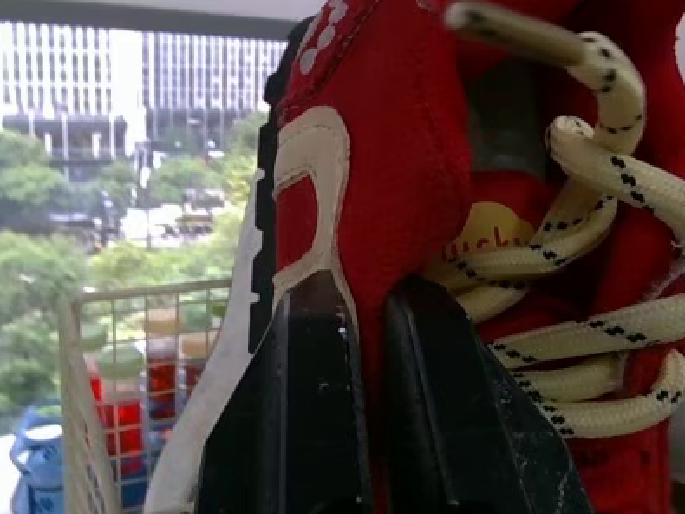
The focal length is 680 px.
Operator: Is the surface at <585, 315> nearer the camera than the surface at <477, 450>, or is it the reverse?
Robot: The surface at <477, 450>
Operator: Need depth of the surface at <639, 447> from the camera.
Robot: 4.0 inches
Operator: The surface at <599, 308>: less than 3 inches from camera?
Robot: No
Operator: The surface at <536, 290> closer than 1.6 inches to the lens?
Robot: No
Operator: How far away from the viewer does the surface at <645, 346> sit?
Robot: 3.6 inches
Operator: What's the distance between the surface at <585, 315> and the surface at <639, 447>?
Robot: 0.8 inches
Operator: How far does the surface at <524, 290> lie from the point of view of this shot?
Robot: 3.9 inches
